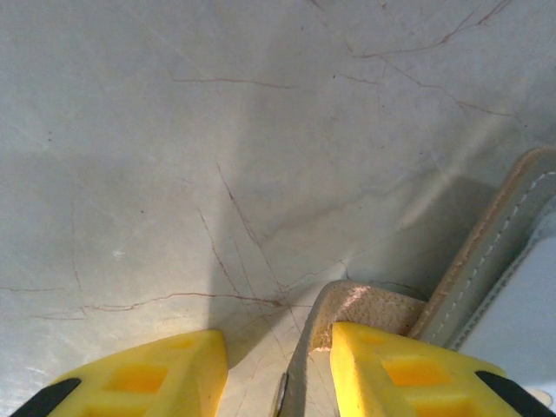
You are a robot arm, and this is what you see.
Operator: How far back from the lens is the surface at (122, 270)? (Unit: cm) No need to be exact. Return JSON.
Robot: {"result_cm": 8}
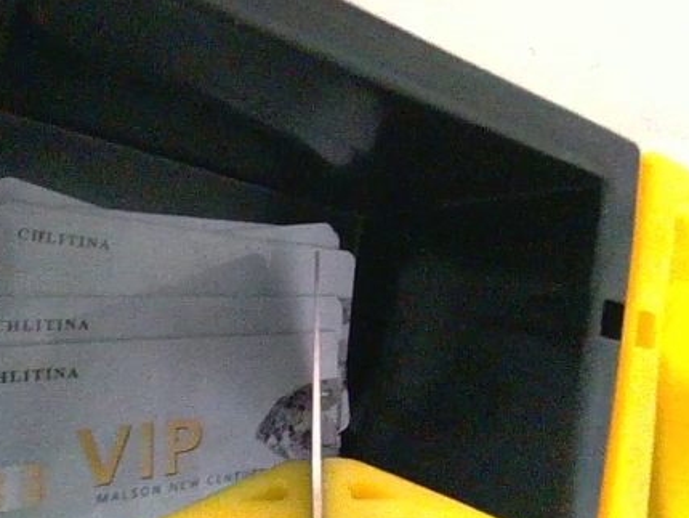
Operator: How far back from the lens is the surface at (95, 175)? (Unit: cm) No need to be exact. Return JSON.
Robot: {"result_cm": 14}
